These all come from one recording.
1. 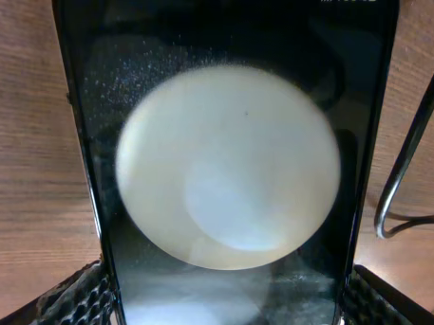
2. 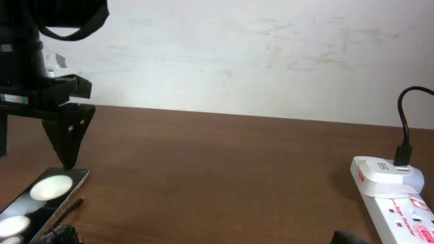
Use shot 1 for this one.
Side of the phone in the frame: right.
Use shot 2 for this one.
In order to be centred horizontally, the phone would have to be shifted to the right.
